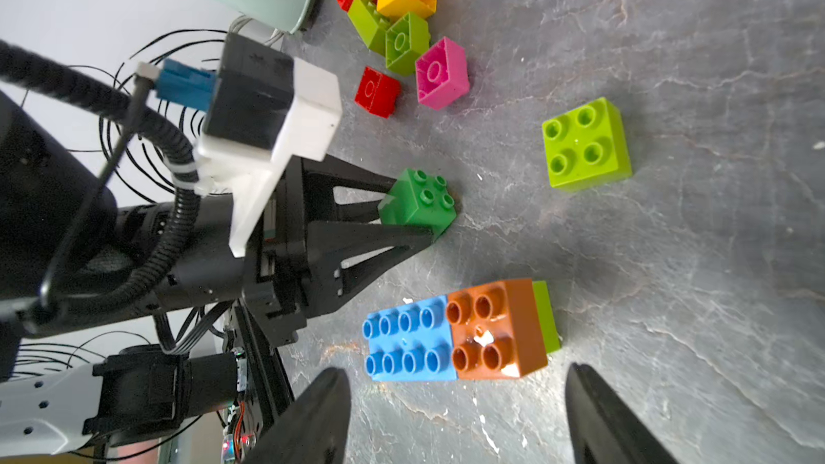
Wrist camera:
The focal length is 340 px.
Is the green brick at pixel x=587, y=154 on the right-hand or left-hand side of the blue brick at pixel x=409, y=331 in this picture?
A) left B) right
B

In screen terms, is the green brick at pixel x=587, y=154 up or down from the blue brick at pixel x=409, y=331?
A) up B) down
A

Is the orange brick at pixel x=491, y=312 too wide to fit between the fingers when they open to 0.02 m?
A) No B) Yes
B

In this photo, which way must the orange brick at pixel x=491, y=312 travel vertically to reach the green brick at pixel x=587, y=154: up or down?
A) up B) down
A

